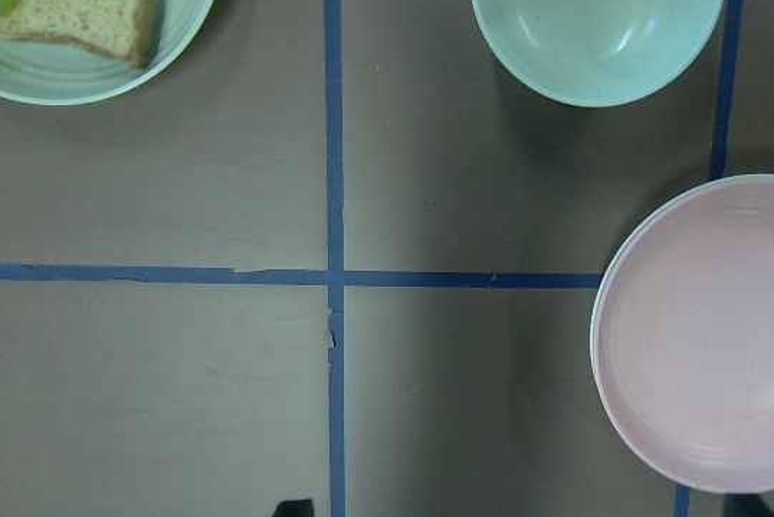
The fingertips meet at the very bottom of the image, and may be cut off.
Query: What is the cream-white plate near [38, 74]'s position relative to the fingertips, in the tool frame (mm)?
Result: 260 to the left, 148 up, 243 forward
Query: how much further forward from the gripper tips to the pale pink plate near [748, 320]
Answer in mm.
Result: 280
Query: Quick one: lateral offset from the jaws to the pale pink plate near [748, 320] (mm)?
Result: 177 to the right
